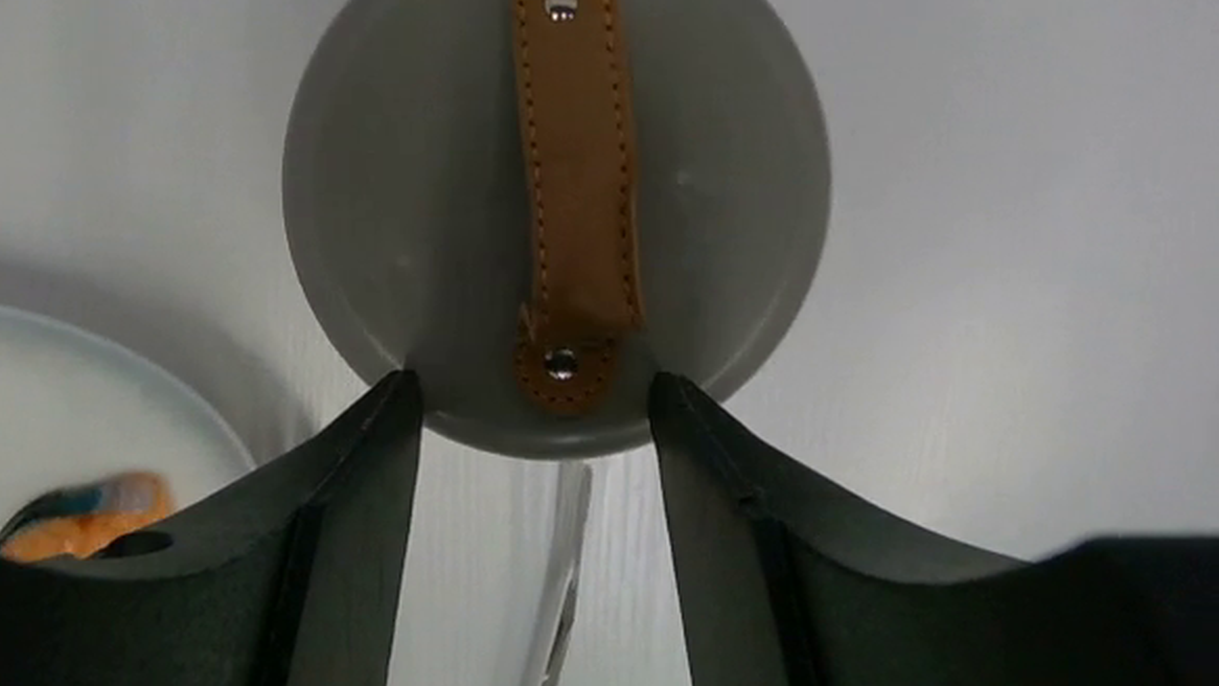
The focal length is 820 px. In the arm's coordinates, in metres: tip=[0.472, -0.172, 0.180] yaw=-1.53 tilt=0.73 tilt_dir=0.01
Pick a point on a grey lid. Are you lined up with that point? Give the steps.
Grey lid: at (404, 149)
Going straight down, the gripper lands at: (542, 397)
Offset right in the picture ≈ -0.025 m
Offset up in the picture ≈ 0.044 m
Picture right, in the arm's axes = (cos(yaw), sin(yaw)) = (cos(-1.53), sin(-1.53)) = (0.041, -0.999)
Picture up, in the arm's axes = (-sin(yaw), cos(yaw)) = (0.999, 0.041)
Move = offset right × picture right + offset up × picture up = -0.025 × (0.041, -0.999) + 0.044 × (0.999, 0.041) = (0.043, 0.027) m
New position = tip + move = (0.472, -0.172) + (0.043, 0.027) = (0.515, -0.145) m
Length of the move = √(0.043² + 0.027²) = 0.051 m
Lined up (within 0.02 m)? 0.051 ≥ 0.02, so no
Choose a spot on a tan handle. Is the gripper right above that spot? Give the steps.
Tan handle: at (584, 306)
Going straight down, the gripper lands at: (542, 397)
Offset right in the picture ≈ 0.007 m
Offset up in the picture ≈ 0.018 m
Picture right, in the arm's axes = (cos(yaw), sin(yaw)) = (cos(-1.53), sin(-1.53)) = (0.041, -0.999)
Picture up, in the arm's axes = (-sin(yaw), cos(yaw)) = (0.999, 0.041)
Move = offset right × picture right + offset up × picture up = 0.007 × (0.041, -0.999) + 0.018 × (0.999, 0.041) = (0.018, -0.006) m
New position = tip + move = (0.472, -0.172) + (0.018, -0.006) = (0.490, -0.178) m
Length of the move = √(0.018² + (-0.006)²) = 0.019 m
Lined up (within 0.02 m)? 0.019 < 0.02, so yes
